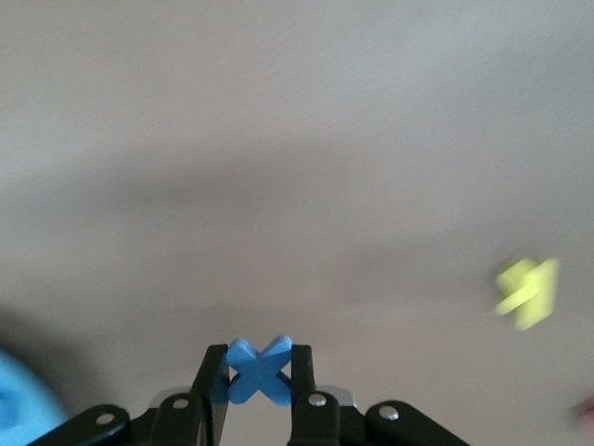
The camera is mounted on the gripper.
<question>Could you estimate how far pixel (x=571, y=141) is from the camera?</question>
<answer>8.4 inches</answer>
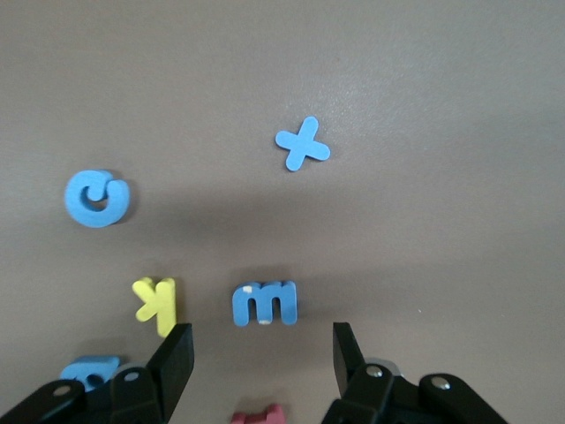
<question>Could you estimate how far pixel (x=356, y=272) is from the camera?</question>
<answer>7.8 inches</answer>
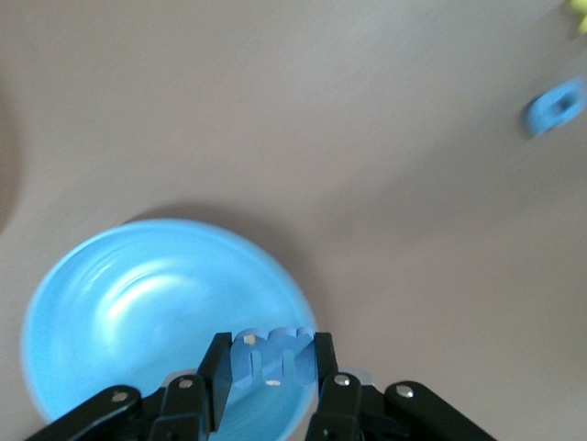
<question>Could you estimate how far pixel (x=66, y=291) is from the camera?</question>
<answer>9.5 inches</answer>
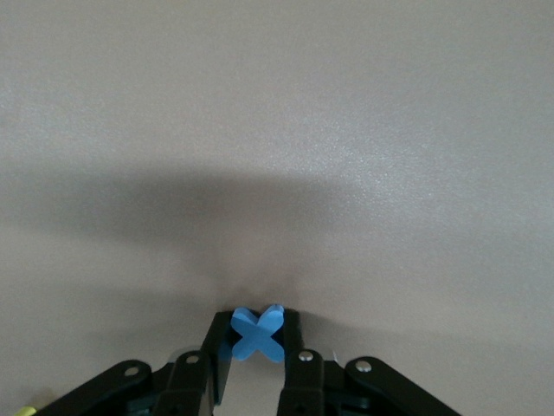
<question>Could you estimate how far pixel (x=256, y=242) is from the camera?</question>
<answer>6.0 inches</answer>
